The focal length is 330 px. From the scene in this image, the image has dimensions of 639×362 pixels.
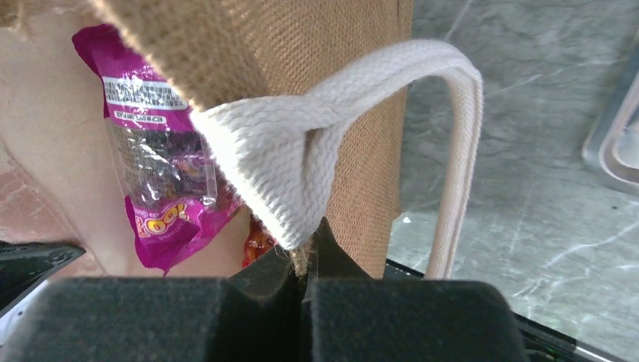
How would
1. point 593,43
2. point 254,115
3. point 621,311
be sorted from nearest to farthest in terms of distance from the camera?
point 254,115, point 593,43, point 621,311

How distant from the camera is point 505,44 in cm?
27.7

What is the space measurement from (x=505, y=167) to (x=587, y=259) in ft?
0.394

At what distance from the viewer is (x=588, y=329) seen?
346mm

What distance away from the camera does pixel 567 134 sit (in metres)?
0.281

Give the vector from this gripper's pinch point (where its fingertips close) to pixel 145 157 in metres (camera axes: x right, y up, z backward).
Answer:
(-0.089, 0.030, -0.022)

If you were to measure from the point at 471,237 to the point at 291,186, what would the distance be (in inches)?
13.49

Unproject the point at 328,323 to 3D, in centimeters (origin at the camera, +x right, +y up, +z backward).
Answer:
(0.0, -1.3, -3.0)

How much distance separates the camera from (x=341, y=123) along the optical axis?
9.5 centimetres

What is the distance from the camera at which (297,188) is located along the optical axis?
8.8 centimetres

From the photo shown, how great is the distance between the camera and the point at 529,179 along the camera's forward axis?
0.313 metres

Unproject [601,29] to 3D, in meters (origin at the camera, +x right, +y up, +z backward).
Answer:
(0.206, 0.112, -0.241)

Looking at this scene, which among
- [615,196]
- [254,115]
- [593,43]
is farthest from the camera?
[615,196]

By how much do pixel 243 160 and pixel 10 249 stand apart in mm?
196

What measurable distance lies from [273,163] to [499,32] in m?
0.280

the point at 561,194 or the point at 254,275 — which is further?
the point at 561,194

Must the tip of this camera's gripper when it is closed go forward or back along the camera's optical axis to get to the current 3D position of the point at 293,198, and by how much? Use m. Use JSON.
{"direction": "back", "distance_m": 0.062}

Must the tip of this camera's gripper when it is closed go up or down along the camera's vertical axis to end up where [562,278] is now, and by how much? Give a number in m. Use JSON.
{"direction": "down", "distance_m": 0.085}

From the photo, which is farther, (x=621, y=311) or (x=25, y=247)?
(x=621, y=311)

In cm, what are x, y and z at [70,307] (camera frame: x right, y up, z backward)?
(-2.5, -1.2, -3.1)

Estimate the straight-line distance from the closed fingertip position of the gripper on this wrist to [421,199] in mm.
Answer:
264

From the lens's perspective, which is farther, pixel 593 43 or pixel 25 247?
pixel 593 43

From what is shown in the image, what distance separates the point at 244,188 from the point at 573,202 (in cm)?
33.6

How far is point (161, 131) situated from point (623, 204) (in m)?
0.364

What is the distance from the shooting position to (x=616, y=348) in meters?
0.339

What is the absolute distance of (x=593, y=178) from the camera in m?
0.280

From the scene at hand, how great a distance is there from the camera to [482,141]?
1.053 ft
